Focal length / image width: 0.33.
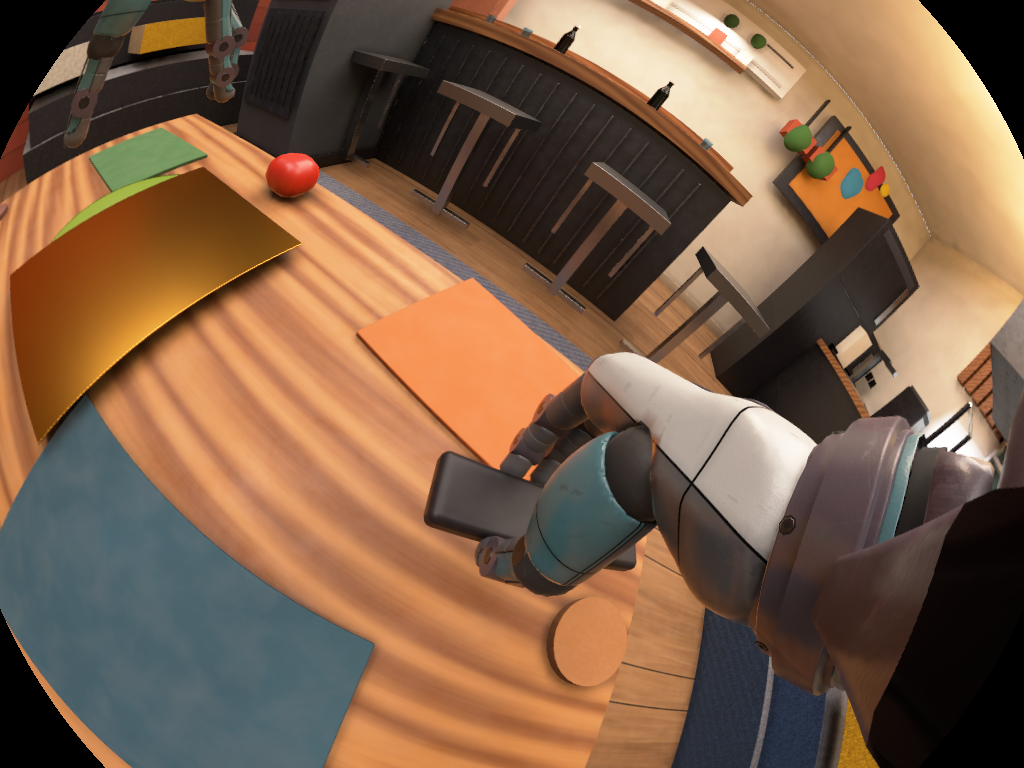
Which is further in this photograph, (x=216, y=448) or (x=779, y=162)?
(x=779, y=162)

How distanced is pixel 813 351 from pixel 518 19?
391.1 cm

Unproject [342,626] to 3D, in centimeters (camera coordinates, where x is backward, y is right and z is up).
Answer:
(-19.0, -13.1, -18.7)

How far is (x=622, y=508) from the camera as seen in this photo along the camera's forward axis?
0.091 m

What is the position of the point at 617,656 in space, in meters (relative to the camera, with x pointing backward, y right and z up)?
(-0.263, 0.112, -0.288)

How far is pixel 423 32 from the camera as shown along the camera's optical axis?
106.4 cm

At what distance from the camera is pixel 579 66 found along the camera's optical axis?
3.397 feet

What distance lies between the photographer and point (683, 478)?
0.072 meters

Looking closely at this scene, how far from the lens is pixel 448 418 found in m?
0.346

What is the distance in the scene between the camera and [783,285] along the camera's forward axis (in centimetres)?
203.8

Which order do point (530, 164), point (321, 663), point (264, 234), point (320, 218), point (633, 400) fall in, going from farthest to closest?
point (530, 164) > point (320, 218) > point (264, 234) > point (321, 663) > point (633, 400)

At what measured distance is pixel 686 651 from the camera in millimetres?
825

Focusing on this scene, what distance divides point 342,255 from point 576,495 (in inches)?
18.05

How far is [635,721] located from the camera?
598mm

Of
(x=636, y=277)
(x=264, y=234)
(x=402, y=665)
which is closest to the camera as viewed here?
(x=402, y=665)

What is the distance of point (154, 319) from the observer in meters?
0.197

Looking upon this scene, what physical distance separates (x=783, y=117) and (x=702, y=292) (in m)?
2.052

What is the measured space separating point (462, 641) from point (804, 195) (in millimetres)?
3638

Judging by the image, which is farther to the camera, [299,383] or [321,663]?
[299,383]

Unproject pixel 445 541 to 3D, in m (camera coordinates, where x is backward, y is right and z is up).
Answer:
(-0.277, -0.060, -0.142)

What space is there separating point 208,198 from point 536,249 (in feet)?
5.400

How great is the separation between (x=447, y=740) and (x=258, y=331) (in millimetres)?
429

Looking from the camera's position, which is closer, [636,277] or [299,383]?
[299,383]
